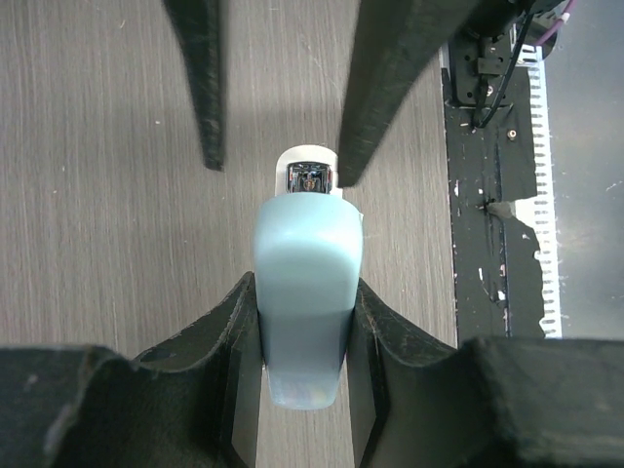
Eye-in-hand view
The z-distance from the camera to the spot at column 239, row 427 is 92 millimeters.
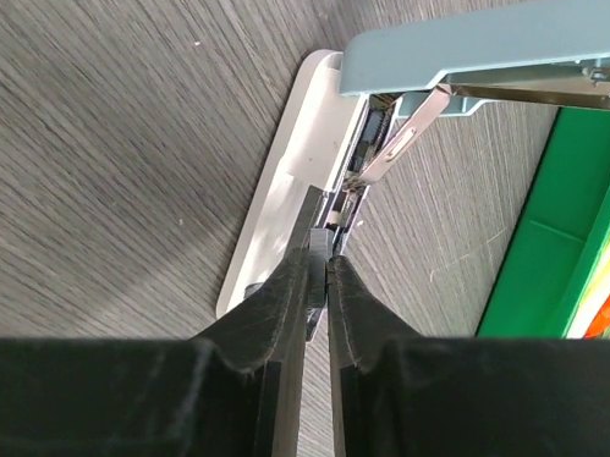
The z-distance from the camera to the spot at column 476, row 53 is 114 millimeters.
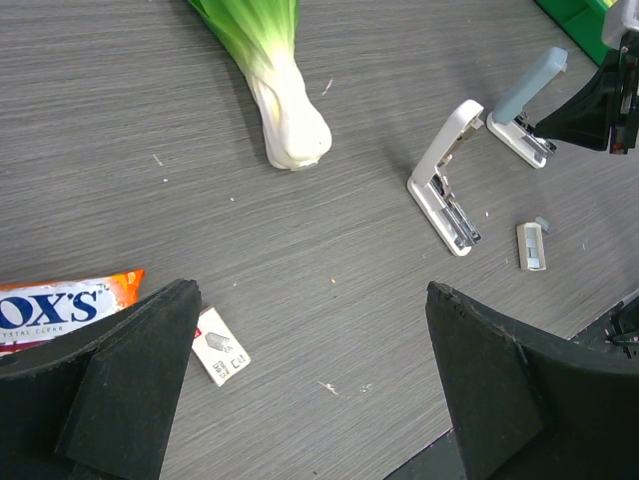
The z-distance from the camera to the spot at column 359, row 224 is 393 millimeters.
